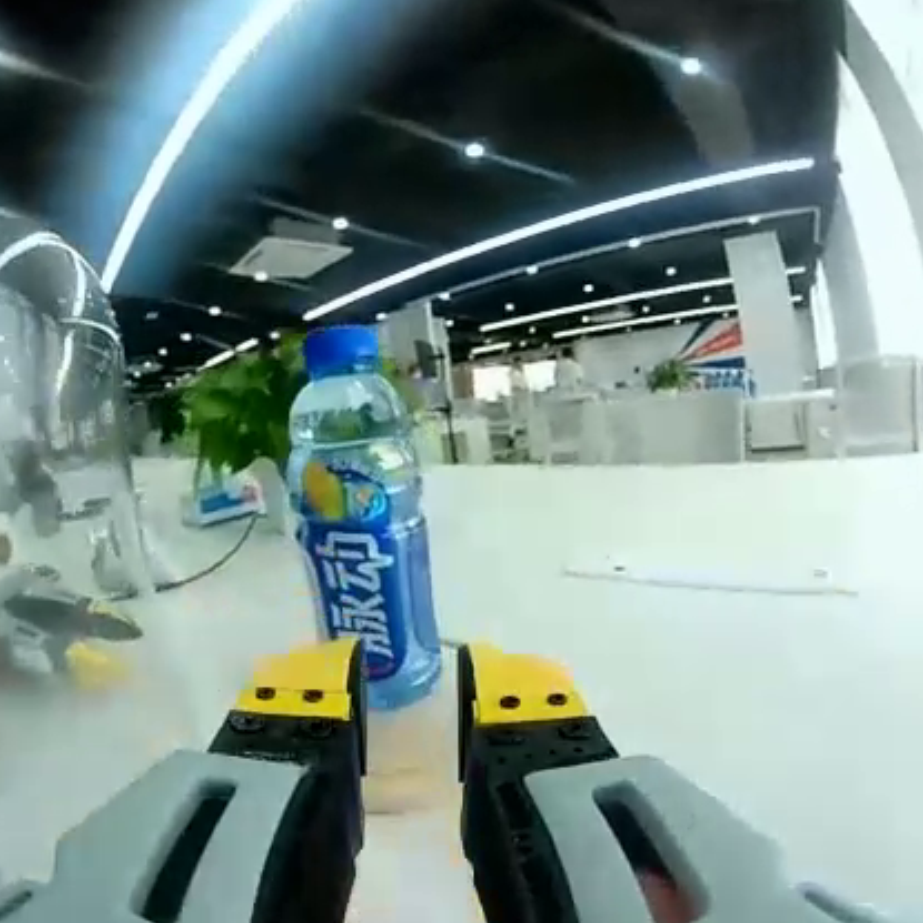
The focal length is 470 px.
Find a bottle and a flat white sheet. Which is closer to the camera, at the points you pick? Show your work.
Bottle: pixel (359, 517), depth ≈ 21.5 cm
Flat white sheet: pixel (708, 579), depth ≈ 35.0 cm
Depths: 21.5 < 35.0
Closer: bottle
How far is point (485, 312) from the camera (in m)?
5.209
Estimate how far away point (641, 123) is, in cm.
257.2
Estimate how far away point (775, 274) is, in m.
4.061
